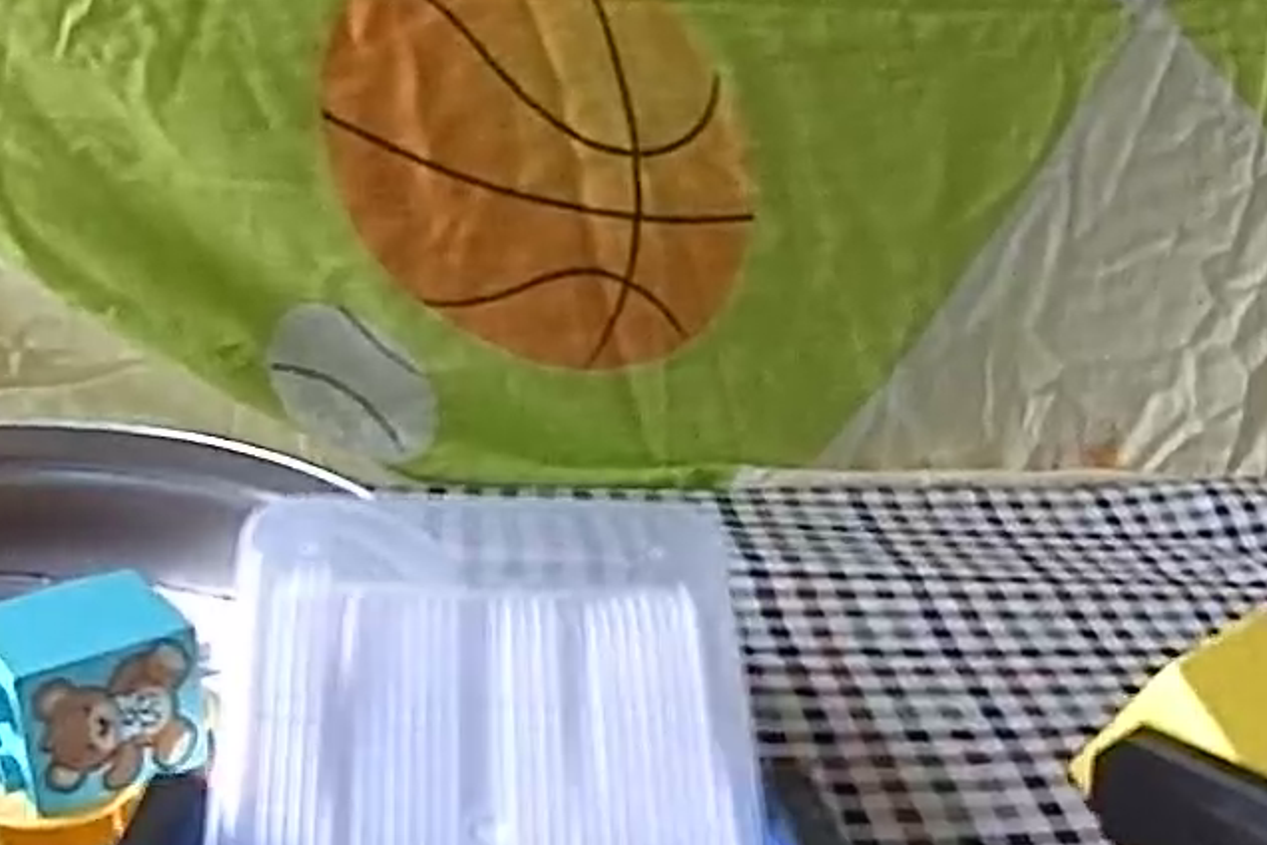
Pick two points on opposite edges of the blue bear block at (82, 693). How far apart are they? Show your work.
Physical span ≈ 4.3 cm
Opposite edges: (52, 586), (112, 797)
Span in pixels = √((112 - 52)² + (797 - 586)²) = 219 px
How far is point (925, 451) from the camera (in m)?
0.49
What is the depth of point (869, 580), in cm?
40.8
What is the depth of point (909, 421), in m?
0.48
